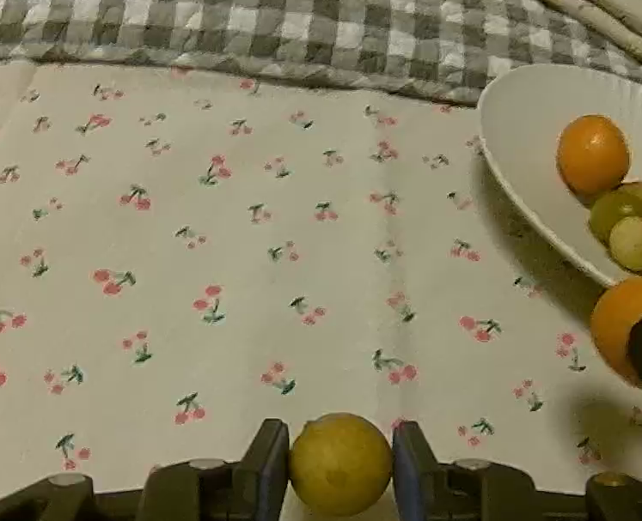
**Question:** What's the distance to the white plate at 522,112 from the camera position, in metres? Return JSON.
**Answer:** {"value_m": 0.329}

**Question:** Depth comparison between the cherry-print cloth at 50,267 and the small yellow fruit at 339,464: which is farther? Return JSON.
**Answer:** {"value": "cherry-print cloth"}

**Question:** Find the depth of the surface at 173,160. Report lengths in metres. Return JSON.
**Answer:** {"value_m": 0.296}

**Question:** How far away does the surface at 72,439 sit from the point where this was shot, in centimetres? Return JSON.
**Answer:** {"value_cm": 19.8}

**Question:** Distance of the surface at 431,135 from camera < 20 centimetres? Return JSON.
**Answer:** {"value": false}

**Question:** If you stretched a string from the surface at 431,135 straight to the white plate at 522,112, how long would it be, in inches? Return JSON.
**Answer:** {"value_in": 2.0}

